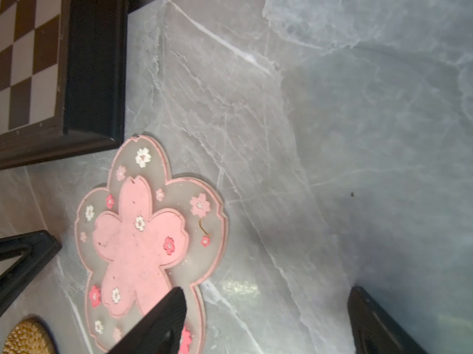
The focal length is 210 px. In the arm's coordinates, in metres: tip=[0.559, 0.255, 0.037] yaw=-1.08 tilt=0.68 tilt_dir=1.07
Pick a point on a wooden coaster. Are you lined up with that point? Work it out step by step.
Wooden coaster: at (28, 351)
Where the gripper would land if lowered vertically: (278, 281)
Gap right in the picture ~ -0.252 m
Gap up in the picture ~ -0.094 m
Picture right, in the arm's axes = (cos(yaw), sin(yaw)) = (cos(-1.08), sin(-1.08)) = (0.471, -0.882)
Picture up, in the arm's axes = (-sin(yaw), cos(yaw)) = (0.882, 0.471)
Move = gap right * picture right + gap up * picture up = -0.252 * (0.471, -0.882) + (-0.094) * (0.882, 0.471) = (-0.202, 0.178) m
New position = tip + move = (0.559, 0.255) + (-0.202, 0.178) = (0.357, 0.433) m
Distance to move = sqrt((-0.202)**2 + 0.178**2) = 0.269 m
Lined up (within 0.02 m)? 0.269 >= 0.02, so no
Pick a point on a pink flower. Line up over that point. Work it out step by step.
Pink flower: at (199, 203)
Where the gripper would land if lowered vertically: (278, 281)
Gap right in the picture ~ -0.054 m
Gap up in the picture ~ 0.039 m
Picture right, in the arm's axes = (cos(yaw), sin(yaw)) = (cos(-1.08), sin(-1.08)) = (0.471, -0.882)
Picture up, in the arm's axes = (-sin(yaw), cos(yaw)) = (0.882, 0.471)
Move = gap right * picture right + gap up * picture up = -0.054 * (0.471, -0.882) + 0.039 * (0.882, 0.471) = (0.009, 0.066) m
New position = tip + move = (0.559, 0.255) + (0.009, 0.066) = (0.568, 0.321) m
Distance to move = sqrt(0.009**2 + 0.066**2) = 0.067 m
Lined up already (within 0.02 m)? 0.067 >= 0.02, so no
